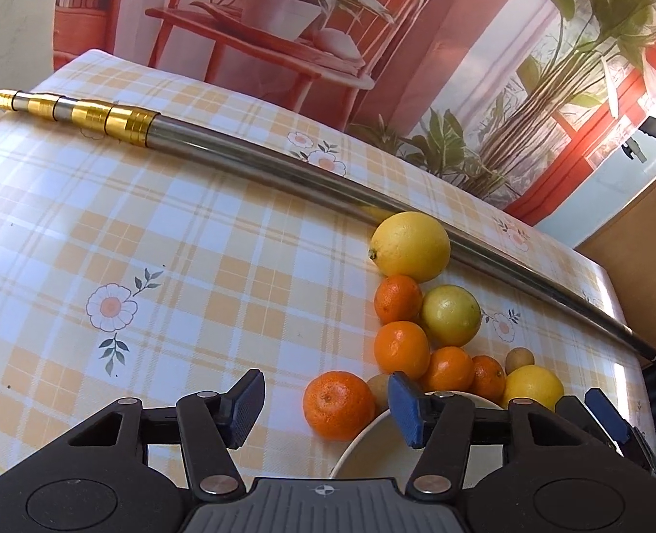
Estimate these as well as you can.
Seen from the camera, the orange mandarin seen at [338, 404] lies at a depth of 17 centimeters.
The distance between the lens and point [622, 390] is 36 centimeters.
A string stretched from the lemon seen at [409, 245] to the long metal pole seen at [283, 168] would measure 11 centimeters.
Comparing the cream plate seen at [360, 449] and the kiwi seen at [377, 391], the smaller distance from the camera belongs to the cream plate.
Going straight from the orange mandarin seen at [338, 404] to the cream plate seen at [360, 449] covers 3 centimeters.
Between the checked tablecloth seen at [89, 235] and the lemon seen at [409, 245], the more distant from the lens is the lemon.
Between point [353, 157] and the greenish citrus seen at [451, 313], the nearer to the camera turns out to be the greenish citrus seen at [451, 313].
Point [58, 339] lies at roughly 16 centimeters from the camera.
